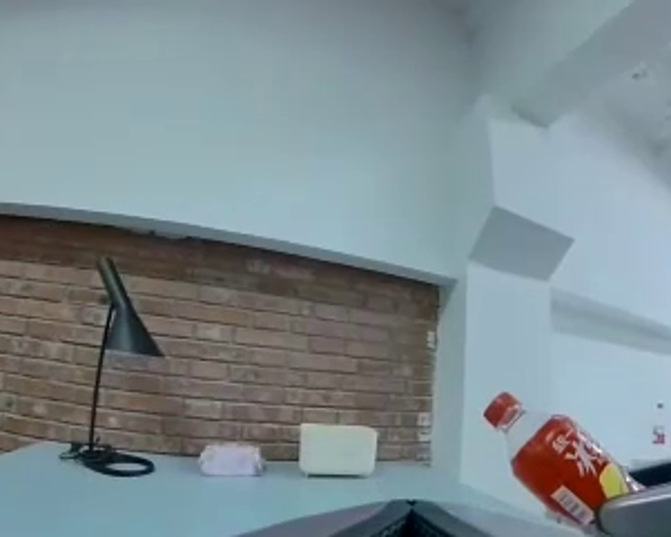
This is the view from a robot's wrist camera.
**Question:** In this picture, how far from the camera is the spot at 364,297?
A. 170.4 centimetres B. 116.7 centimetres C. 54.7 centimetres D. 79.9 centimetres
**Answer:** B

**Question:** So is the spot at 426,199 further from the camera than 190 centimetres, would you say?
A. Yes B. No
**Answer:** B

**Question:** From the camera's point of view, is the spot at 380,333 more than 150 centimetres away?
A. Yes B. No
**Answer:** B

